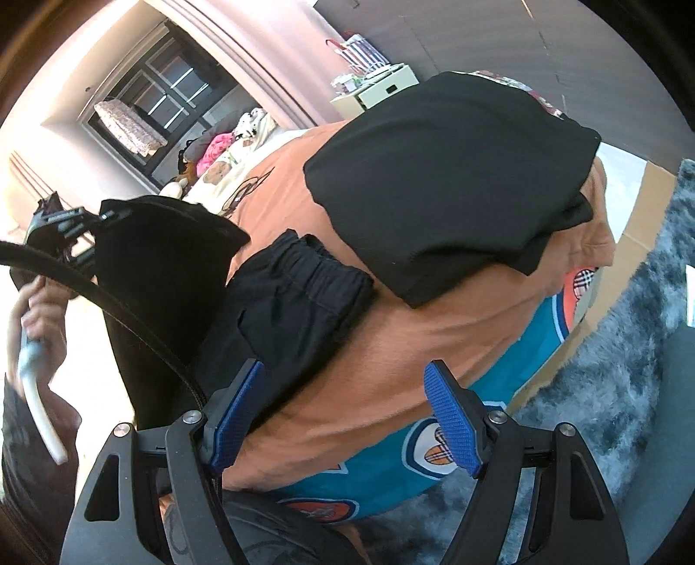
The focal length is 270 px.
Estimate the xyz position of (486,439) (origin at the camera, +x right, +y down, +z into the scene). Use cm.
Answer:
(4.1, 4.3, 6.1)

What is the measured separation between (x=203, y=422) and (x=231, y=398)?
14 millimetres

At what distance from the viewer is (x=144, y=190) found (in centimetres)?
144.4

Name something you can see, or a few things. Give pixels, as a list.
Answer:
- rug (617, 391)
- folded garment (439, 174)

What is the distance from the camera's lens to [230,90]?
1799 millimetres

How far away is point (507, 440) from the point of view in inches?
2.19

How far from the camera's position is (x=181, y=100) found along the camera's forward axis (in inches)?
66.40

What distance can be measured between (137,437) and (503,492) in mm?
102

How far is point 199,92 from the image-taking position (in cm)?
171.0

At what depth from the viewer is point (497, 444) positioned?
0.181 ft

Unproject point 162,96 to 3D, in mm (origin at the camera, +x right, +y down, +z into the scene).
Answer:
(-1655, -1751, 1575)

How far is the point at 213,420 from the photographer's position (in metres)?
0.068

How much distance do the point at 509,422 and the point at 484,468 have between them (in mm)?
19

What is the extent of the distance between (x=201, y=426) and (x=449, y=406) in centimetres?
8.0

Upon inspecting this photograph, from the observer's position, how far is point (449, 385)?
87 millimetres
